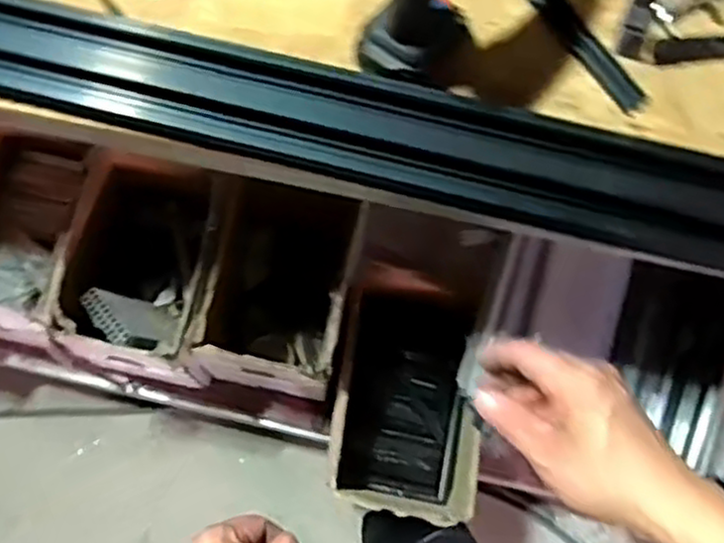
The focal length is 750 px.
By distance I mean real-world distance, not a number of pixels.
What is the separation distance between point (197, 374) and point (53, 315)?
11.99 inches

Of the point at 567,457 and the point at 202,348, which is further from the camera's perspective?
the point at 202,348

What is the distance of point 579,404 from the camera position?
46.9cm

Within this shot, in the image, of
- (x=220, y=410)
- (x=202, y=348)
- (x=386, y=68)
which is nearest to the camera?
(x=386, y=68)

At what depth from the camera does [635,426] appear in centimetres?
46.5

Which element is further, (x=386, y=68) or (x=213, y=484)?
(x=213, y=484)

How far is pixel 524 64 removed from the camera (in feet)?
2.259

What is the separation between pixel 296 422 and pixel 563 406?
0.881 meters

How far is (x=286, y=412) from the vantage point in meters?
1.309

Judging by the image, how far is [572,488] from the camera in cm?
46.1

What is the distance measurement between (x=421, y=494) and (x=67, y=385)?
721 millimetres

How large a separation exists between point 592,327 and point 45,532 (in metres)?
1.095

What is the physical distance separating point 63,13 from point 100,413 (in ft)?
3.088

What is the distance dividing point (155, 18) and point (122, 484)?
3.364ft

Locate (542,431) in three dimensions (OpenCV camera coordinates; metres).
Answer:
(0.111, 0.100, 0.480)

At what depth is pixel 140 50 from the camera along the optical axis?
67.7 cm

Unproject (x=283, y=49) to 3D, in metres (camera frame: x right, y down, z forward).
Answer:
(-0.072, -0.201, 0.676)

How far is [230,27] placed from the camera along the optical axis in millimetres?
679

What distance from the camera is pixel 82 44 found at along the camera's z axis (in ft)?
2.203

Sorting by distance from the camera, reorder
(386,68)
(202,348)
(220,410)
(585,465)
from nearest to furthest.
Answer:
1. (585,465)
2. (386,68)
3. (202,348)
4. (220,410)

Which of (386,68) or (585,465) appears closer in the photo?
(585,465)

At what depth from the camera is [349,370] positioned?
1142mm

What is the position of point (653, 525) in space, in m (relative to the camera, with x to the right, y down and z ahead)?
(0.165, 0.146, 0.448)
